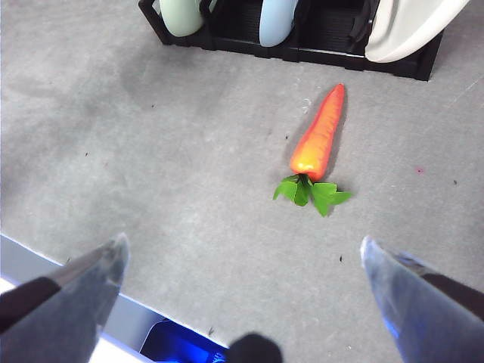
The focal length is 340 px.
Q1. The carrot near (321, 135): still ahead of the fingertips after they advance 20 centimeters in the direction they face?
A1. yes

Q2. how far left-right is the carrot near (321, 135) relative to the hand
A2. right 8.6 centimeters

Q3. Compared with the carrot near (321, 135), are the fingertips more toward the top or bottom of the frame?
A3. bottom

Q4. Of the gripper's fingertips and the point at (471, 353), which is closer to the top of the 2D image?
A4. the gripper's fingertips

